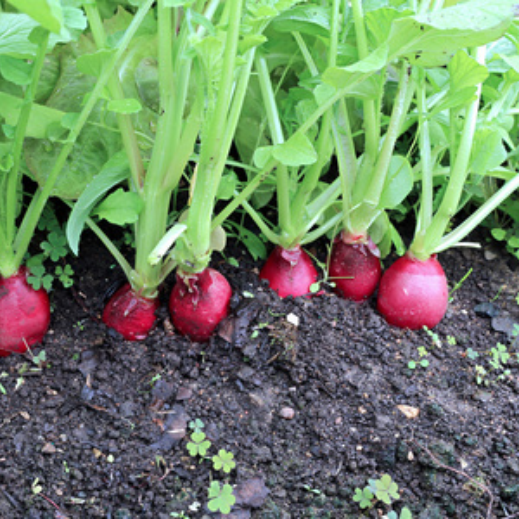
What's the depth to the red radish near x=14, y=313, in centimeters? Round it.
41

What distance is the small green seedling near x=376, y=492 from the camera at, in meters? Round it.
0.36

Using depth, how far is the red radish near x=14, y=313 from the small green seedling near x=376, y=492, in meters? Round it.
0.16

